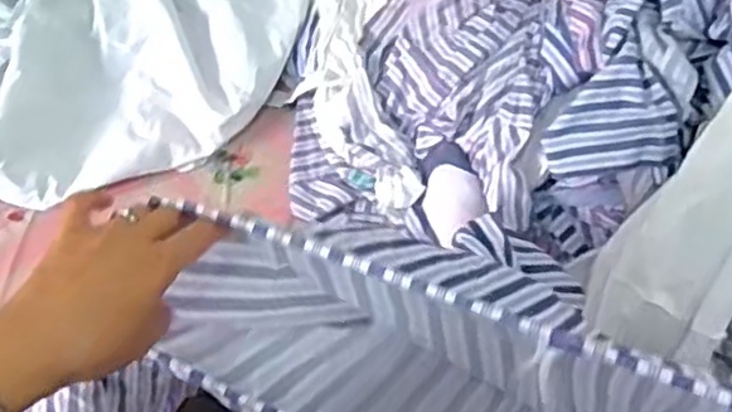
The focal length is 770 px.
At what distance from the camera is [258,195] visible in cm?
105.8

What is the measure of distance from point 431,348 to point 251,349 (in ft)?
0.566

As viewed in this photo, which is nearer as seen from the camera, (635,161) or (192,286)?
(192,286)

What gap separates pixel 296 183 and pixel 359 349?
47.9 cm

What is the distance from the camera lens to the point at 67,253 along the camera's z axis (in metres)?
0.438

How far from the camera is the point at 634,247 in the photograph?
2.645ft

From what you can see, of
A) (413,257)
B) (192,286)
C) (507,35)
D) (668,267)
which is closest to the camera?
(192,286)

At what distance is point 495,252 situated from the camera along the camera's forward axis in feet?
2.807

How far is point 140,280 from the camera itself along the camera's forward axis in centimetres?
42.8

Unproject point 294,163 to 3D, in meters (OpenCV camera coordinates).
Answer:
(-0.102, -0.063, 1.075)

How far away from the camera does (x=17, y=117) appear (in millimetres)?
1002

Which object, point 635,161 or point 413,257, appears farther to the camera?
point 635,161

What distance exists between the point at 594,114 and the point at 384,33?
0.292 meters

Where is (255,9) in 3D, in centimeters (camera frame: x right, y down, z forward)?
(-16.5, -29.2, 109.9)

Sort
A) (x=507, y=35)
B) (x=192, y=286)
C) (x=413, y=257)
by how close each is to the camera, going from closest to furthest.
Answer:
(x=192, y=286) < (x=413, y=257) < (x=507, y=35)

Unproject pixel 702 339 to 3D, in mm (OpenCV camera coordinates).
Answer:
(332, 127, 804)

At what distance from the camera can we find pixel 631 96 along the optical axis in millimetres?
863

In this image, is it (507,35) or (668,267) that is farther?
(507,35)

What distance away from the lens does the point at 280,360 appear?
0.557 meters

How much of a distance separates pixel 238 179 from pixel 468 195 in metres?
0.329

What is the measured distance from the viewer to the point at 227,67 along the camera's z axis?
107.1 centimetres

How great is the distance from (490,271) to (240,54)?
536 mm

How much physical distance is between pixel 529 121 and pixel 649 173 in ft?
0.458
